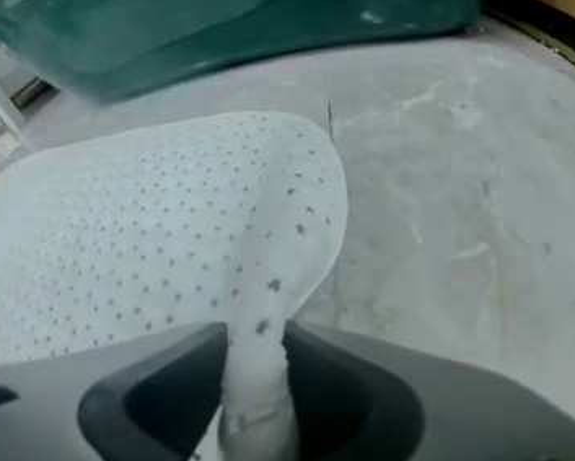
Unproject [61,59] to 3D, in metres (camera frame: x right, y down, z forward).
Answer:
(-0.339, -0.257, 0.226)

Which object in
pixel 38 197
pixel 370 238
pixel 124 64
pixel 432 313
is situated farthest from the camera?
pixel 124 64

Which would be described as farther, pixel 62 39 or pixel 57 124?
pixel 57 124

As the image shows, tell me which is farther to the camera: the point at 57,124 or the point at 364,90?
the point at 57,124

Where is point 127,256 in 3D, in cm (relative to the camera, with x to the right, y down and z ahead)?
(-10.7, 2.0, 14.6)

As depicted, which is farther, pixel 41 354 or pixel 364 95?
pixel 364 95

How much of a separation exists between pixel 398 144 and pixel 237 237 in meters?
0.136

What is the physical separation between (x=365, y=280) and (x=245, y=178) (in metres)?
0.094

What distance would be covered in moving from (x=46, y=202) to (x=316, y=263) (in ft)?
0.988

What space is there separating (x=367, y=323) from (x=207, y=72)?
1.219ft

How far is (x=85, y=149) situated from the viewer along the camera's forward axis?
0.249m

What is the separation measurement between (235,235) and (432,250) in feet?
0.359

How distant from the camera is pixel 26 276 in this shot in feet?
0.490

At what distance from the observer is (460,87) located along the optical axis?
0.205m

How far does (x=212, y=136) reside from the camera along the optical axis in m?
0.204

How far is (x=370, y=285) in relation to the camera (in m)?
0.123

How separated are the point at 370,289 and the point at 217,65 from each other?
1.122ft

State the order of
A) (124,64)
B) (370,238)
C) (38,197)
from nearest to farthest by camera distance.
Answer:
(370,238) → (38,197) → (124,64)

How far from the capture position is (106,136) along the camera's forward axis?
261 mm

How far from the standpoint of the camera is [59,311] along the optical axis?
12.8cm

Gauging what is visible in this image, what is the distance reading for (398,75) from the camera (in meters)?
0.229

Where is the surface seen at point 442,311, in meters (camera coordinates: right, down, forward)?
(0.075, 0.040, 0.111)

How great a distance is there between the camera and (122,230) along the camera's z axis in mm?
160
